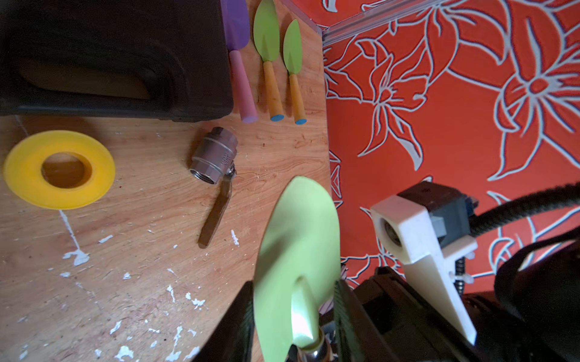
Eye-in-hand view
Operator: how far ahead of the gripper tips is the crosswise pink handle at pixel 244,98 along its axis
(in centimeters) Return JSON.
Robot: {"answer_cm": 25.8}
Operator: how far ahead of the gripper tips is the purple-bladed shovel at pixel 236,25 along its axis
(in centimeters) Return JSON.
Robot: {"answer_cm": 31.6}
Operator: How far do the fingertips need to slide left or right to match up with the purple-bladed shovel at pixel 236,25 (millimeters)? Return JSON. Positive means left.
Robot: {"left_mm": 88}
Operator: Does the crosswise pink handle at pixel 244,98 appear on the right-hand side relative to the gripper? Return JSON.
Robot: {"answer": false}
